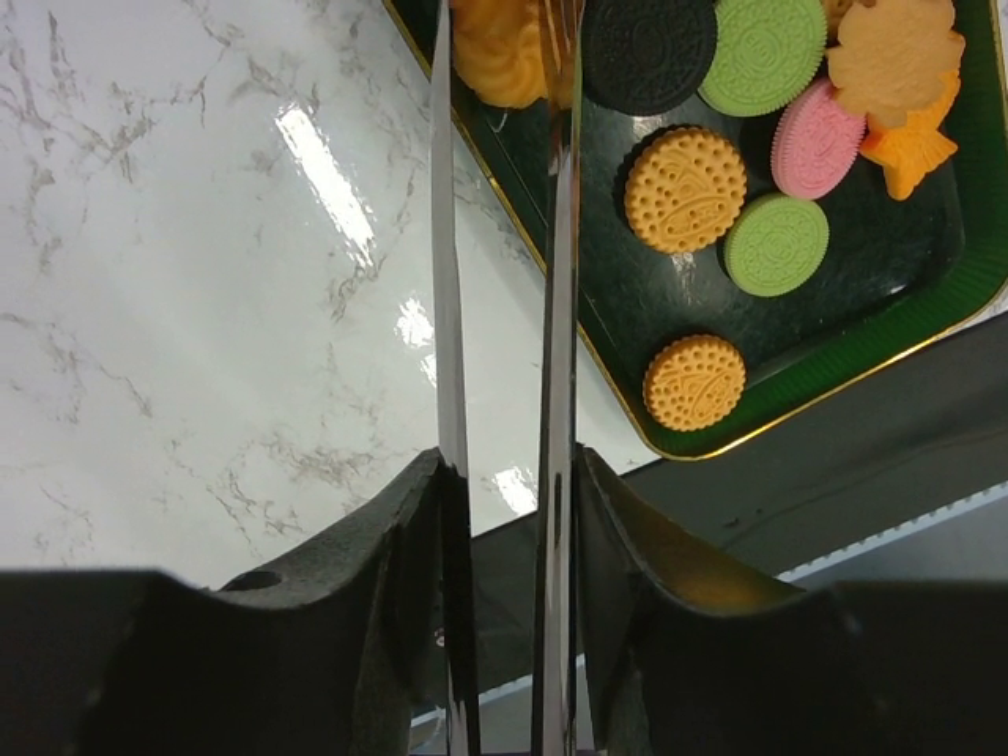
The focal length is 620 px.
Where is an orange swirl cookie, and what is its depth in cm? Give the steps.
Position in the image: (684, 196)
Edges: (656, 249), (714, 134)
Span in pixels = √((714 - 656)² + (249 - 134)²) = 129 px
Actual span ≈ 4.7 cm
Distance from the camera = focal length · actual span / span in pixels = 620 · 4.7 / 129 = 22.6 cm
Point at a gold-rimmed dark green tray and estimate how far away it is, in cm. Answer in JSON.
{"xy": [911, 266], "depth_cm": 28.2}
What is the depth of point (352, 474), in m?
0.303
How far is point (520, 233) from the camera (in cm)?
23.1
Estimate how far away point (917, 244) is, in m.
0.277
